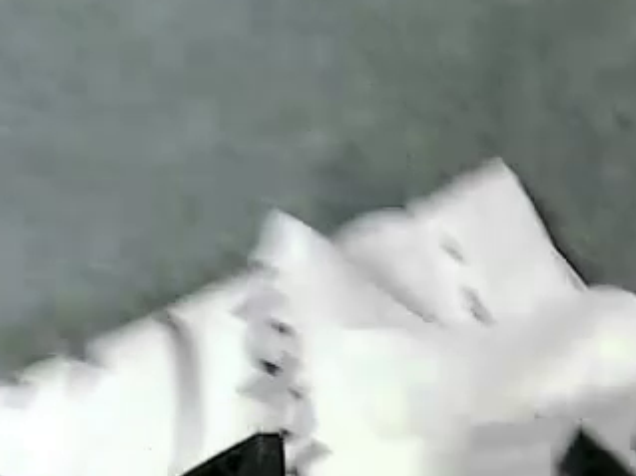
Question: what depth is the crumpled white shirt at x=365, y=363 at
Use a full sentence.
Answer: The distance from the camera to the crumpled white shirt at x=365, y=363 is 21.3 cm.

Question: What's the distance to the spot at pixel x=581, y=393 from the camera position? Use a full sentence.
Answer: The camera sees the spot at pixel x=581, y=393 at a depth of 21.0 cm.

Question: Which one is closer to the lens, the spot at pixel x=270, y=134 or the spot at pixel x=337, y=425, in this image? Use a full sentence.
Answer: In the comparison between the spot at pixel x=270, y=134 and the spot at pixel x=337, y=425, the closer to the camera is the spot at pixel x=337, y=425.

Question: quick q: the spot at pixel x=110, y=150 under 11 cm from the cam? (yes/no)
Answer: no

